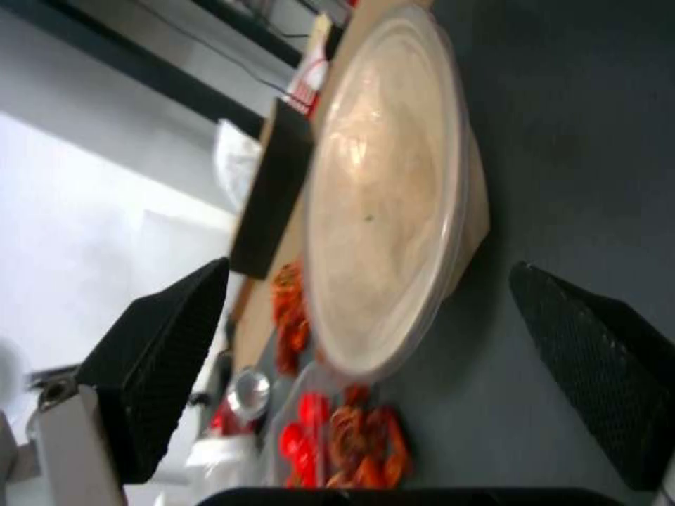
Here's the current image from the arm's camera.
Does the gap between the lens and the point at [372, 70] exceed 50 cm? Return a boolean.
false

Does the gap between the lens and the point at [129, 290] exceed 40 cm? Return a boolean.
true

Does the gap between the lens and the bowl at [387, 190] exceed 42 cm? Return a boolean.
false

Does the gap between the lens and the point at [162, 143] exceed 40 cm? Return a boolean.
true

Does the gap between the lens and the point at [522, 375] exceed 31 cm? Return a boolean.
false

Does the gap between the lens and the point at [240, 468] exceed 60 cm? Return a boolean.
false

